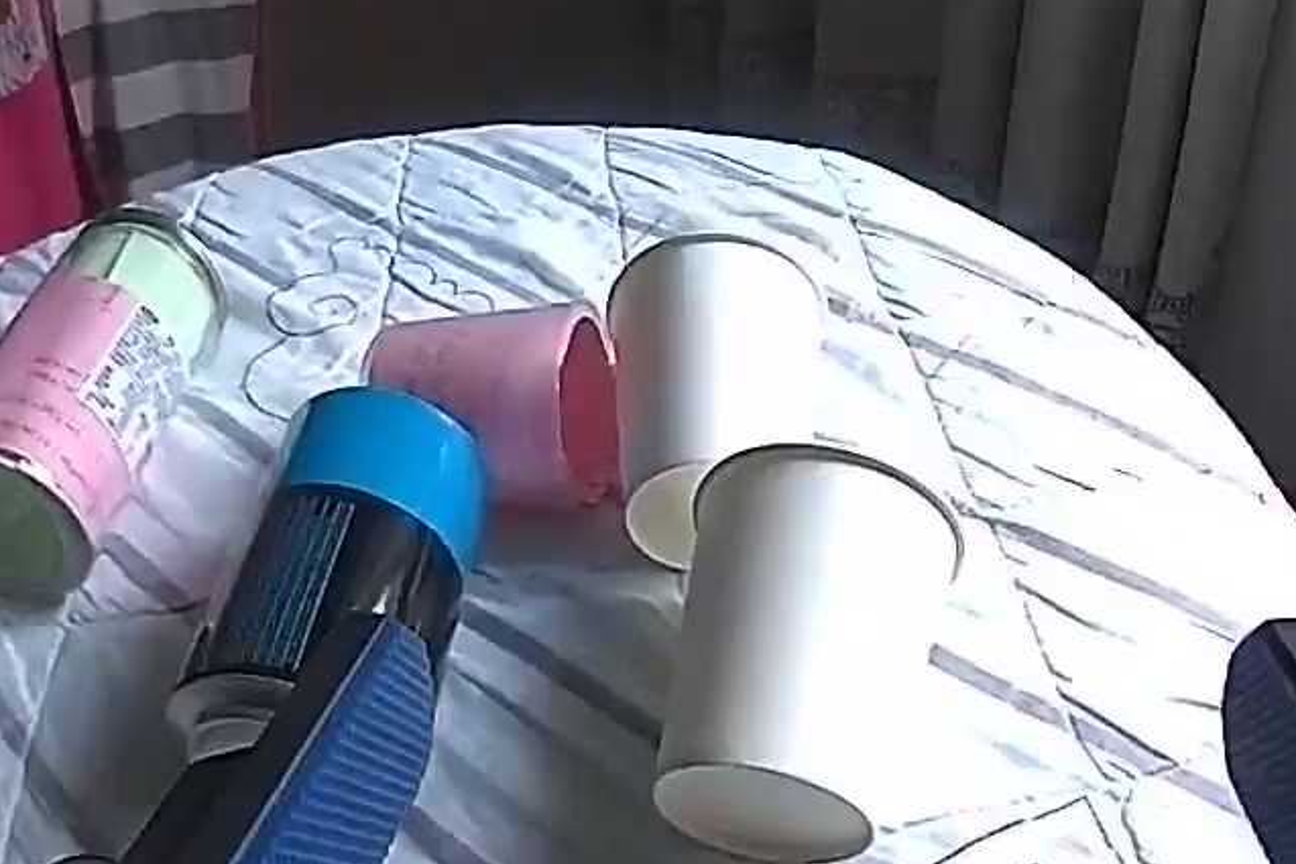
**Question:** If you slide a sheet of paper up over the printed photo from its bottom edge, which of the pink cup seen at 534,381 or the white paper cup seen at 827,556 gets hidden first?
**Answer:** the white paper cup

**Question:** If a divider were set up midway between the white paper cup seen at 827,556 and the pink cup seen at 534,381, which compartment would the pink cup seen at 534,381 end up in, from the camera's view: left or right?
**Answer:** left

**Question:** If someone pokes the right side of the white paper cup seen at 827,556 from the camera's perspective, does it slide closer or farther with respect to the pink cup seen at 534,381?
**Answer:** closer

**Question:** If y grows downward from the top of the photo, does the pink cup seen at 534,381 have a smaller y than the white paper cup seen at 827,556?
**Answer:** yes

